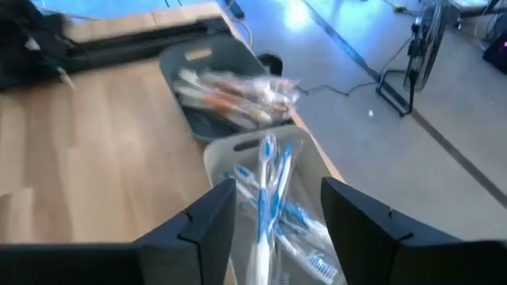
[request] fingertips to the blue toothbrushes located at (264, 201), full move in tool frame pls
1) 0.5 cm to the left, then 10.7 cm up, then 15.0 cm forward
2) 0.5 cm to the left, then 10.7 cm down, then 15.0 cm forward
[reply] 2
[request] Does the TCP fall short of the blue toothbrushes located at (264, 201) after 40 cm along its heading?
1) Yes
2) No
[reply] 2
